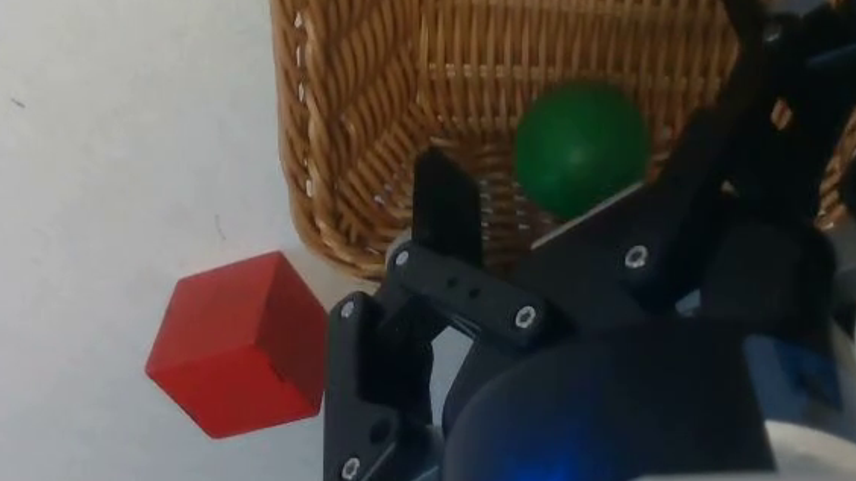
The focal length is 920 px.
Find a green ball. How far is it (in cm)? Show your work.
Position in the image: (582, 135)
Edges: (517, 180), (638, 110)
Apparent size = sqrt((638 - 517)^2 + (180 - 110)^2) = 140 px
True size: about 4.4 cm
Depth = focal length * true size / apparent size = 920 * 4.4 / 140 = 28.9 cm
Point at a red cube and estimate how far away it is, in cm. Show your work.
Position in the image: (237, 351)
Edges: (218, 269), (257, 428)
Apparent size = sqrt((257 - 218)^2 + (428 - 269)^2) = 164 px
True size: about 6.6 cm
Depth = focal length * true size / apparent size = 920 * 6.6 / 164 = 37.0 cm
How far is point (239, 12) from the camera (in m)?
0.308
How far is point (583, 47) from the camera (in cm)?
29.4
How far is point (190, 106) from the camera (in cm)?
33.4
